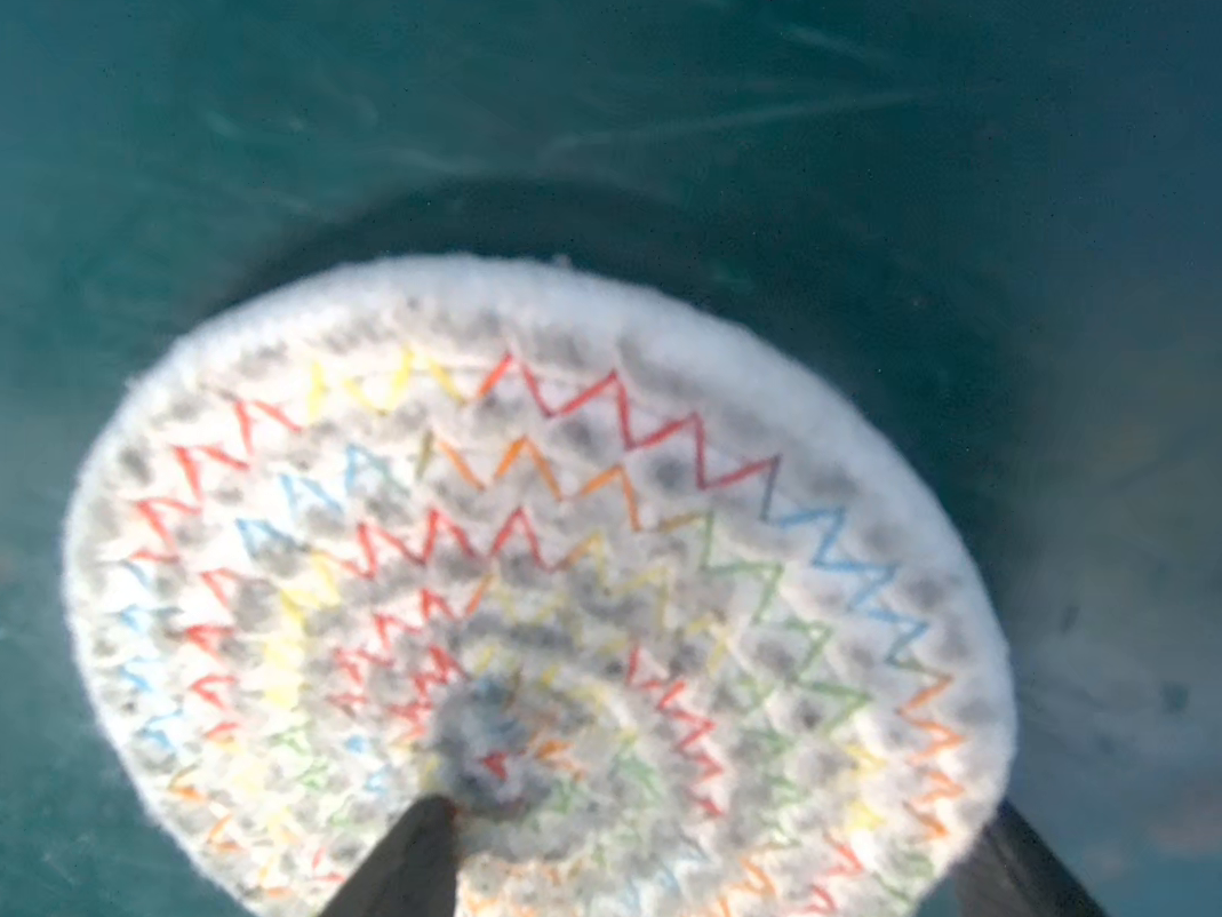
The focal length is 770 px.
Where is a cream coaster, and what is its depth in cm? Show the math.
Position in the image: (535, 598)
Endpoints: (98, 440), (974, 845)
Size in pixels = √((974 - 98)² + (845 - 440)²) = 965 px
Real size ≈ 9.9 cm
Depth = focal length · real size / size in pixels = 770 · 9.9 / 965 = 7.9 cm
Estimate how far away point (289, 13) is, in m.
0.064
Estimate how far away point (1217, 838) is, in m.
0.090
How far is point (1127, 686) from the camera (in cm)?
8.3
